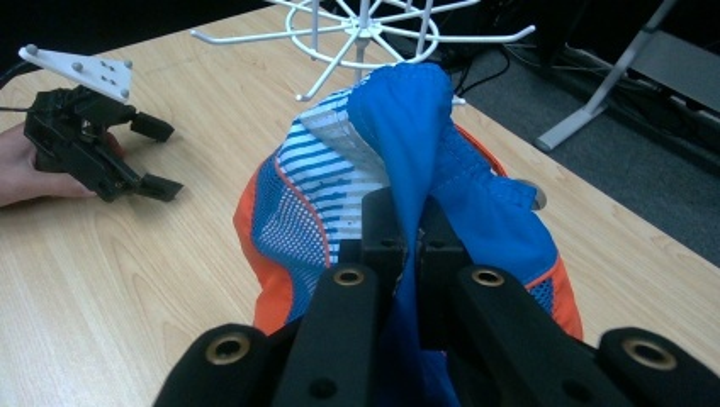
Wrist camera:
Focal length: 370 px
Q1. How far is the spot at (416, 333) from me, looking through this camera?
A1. Roughly 8.2 cm.

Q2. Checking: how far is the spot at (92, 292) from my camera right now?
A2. Roughly 32.1 cm.

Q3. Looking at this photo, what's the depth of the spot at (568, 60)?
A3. Roughly 182.4 cm.

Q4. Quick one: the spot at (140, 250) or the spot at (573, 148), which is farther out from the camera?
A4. The spot at (573, 148).

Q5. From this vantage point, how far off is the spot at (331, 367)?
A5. Roughly 5.1 cm.

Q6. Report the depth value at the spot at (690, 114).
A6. Roughly 164.4 cm.

